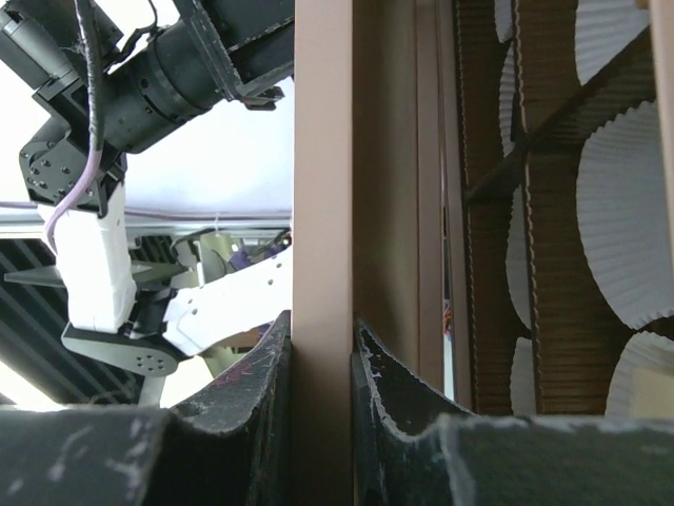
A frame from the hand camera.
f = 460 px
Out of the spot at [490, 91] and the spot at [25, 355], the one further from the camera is the spot at [25, 355].
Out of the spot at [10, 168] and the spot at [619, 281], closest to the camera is the spot at [619, 281].
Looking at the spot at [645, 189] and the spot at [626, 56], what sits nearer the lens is the spot at [626, 56].
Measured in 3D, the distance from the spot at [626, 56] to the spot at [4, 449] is 15.0 cm.
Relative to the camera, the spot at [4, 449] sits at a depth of 3.2 cm.
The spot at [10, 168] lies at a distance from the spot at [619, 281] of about 90.6 cm.
